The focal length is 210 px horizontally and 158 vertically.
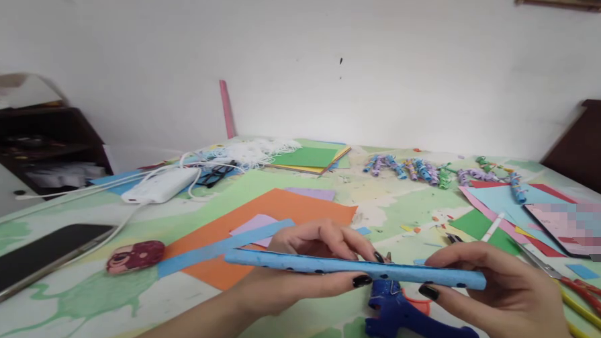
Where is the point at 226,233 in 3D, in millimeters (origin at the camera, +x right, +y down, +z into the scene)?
(-117, 141, 371)

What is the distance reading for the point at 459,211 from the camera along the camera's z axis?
364 millimetres

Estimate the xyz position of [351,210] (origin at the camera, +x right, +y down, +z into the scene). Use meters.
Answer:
(0.099, 0.109, 0.396)

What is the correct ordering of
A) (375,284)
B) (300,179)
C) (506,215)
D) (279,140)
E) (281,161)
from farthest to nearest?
1. (279,140)
2. (281,161)
3. (300,179)
4. (506,215)
5. (375,284)

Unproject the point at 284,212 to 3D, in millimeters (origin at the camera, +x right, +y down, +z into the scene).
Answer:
(-28, 110, 411)

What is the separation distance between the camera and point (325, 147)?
79.5 centimetres

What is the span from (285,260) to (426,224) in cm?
31.2

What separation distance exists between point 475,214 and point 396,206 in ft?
0.541

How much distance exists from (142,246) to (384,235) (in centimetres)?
34.4

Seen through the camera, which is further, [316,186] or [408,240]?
[316,186]

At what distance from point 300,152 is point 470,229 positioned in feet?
1.853

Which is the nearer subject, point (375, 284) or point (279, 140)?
point (375, 284)

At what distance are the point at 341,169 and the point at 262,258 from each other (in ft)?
1.610

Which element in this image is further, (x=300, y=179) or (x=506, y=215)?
(x=300, y=179)

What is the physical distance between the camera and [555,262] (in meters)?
0.220

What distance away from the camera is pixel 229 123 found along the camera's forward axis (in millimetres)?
986

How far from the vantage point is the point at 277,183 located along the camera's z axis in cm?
53.5

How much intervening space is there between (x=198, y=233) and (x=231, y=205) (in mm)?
92

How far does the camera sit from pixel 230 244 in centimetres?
33.9

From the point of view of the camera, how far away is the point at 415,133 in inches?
29.82

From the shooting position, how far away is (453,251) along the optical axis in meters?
0.123

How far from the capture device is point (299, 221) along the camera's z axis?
382 millimetres

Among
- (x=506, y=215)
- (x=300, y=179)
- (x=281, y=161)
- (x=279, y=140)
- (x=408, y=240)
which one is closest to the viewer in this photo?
(x=408, y=240)
